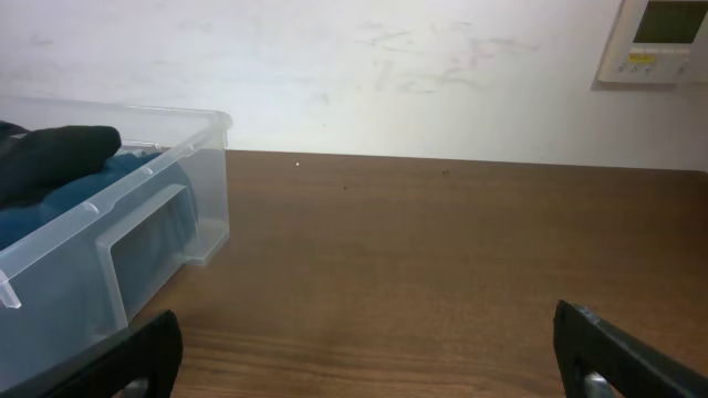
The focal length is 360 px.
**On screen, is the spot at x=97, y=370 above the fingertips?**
No.

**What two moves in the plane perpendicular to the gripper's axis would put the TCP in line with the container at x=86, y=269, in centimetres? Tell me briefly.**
Move the gripper 16.8 cm left and 6.4 cm down.

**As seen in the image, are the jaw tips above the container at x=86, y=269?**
No.

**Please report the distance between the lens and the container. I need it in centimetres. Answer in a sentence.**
From the look of it, the container is 22.5 cm from the camera.

